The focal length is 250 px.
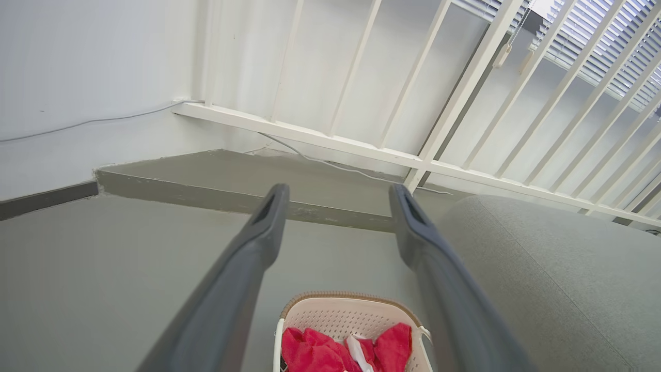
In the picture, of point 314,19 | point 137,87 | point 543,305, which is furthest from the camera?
point 314,19

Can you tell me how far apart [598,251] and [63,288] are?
1.113 metres

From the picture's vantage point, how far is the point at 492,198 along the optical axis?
26.39 inches

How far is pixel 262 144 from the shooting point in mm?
1045

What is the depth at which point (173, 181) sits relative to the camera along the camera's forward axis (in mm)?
703

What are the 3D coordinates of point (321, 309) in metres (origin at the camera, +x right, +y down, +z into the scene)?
(-0.017, 0.261, 0.500)

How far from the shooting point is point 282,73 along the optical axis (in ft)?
2.391

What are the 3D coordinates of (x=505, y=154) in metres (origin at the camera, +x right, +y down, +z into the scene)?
(0.796, -0.108, 1.132)

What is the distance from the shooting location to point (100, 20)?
0.487m

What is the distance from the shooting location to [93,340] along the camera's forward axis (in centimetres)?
41.5

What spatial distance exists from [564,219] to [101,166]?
3.975ft

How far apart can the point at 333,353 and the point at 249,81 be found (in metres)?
0.820

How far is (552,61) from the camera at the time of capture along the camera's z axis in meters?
0.899

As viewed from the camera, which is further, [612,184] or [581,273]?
[612,184]

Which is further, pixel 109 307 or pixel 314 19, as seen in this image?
pixel 314 19

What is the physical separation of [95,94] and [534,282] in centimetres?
100.5

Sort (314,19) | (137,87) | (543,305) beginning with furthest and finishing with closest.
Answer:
(314,19) → (137,87) → (543,305)

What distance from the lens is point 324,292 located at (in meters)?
0.491

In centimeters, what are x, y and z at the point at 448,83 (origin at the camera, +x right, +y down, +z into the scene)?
(49.9, -40.2, 106.1)

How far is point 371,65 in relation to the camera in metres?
0.988

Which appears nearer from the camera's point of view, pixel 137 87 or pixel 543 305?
pixel 543 305

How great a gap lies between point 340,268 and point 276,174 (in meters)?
0.390

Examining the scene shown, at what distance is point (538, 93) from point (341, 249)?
1.003 m
